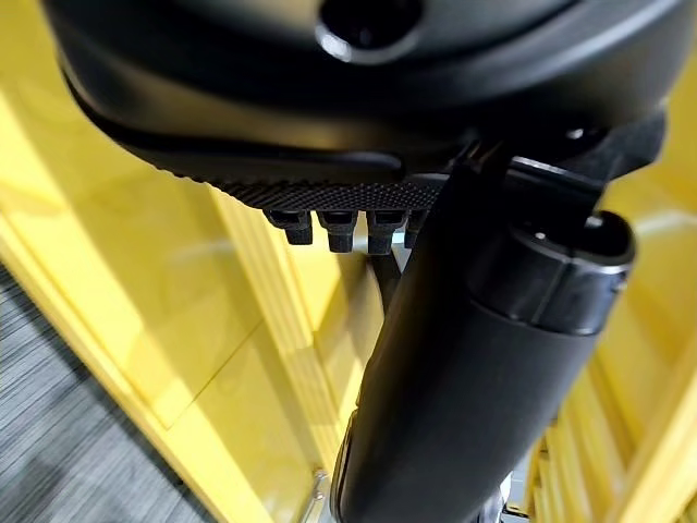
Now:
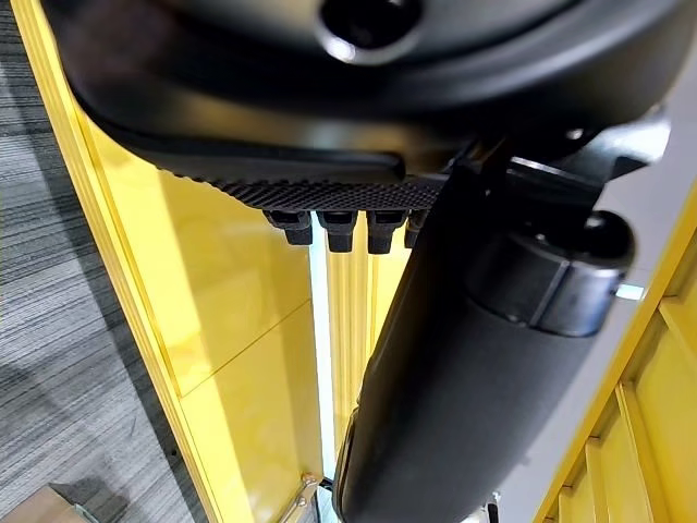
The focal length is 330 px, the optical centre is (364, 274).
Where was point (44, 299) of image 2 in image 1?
[8, 369]
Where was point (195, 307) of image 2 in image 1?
[159, 341]
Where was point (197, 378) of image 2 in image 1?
[180, 406]
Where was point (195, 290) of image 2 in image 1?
[154, 324]
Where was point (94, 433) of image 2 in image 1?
[95, 482]
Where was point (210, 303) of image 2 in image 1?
[174, 333]
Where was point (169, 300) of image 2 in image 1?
[130, 340]
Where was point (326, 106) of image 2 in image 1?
on the gripper
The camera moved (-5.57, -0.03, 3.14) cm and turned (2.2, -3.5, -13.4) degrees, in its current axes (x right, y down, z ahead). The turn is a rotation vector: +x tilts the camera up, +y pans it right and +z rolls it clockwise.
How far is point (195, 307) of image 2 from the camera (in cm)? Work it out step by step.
Same point in image 1: (159, 341)
Lens distortion: small
Without the rotation = (159, 341) rotated by (-2.2, 3.5, 13.4) degrees = (174, 306)
Shift in x = 174 - 195 = -21 px
Pixels from centre = 174 - 364 = -190 px
Depth = (focal length * move right - pixels from centre * move ahead) / shift = (330 * (-5.57) - (-190) * 3.14) / (-21) = (-1838.1 - (-596.6)) / (-21) = -1241.5 / (-21) = 59.1 cm
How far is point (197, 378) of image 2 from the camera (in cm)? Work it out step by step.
Same point in image 1: (180, 406)
Lens distortion: small
Without the rotation = (180, 406) rotated by (-2.2, 3.5, 13.4) degrees = (177, 373)
Shift in x = 177 - 197 = -20 px
Pixels from centre = 177 - 364 = -187 px
Depth = (focal length * move right - pixels from centre * move ahead) / shift = (330 * (-5.57) - (-187) * 3.14) / (-20) = (-1838.1 - (-587.18)) / (-20) = -1250.92 / (-20) = 62.5 cm
